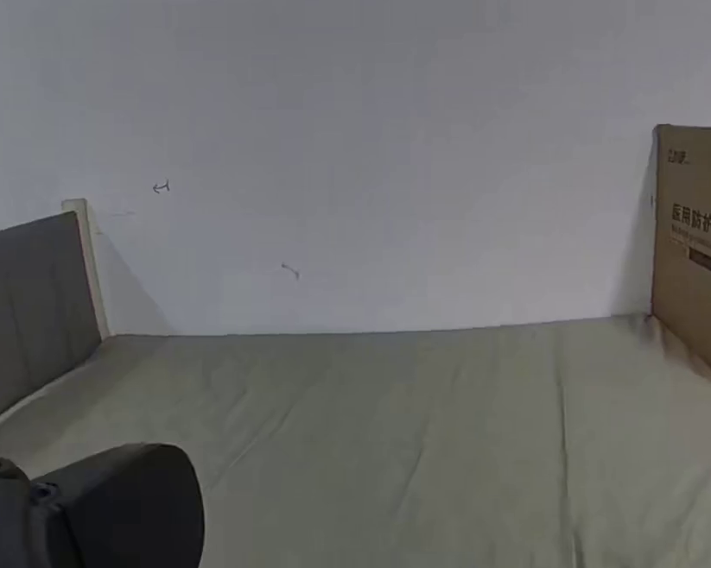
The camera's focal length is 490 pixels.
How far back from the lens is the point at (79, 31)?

About 1.139 meters.

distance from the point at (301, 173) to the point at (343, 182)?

About 0.105 meters.

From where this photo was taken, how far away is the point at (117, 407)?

About 0.935 meters.

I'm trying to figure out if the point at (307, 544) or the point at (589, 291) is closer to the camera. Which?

The point at (307, 544).

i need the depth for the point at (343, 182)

About 1.146 meters.

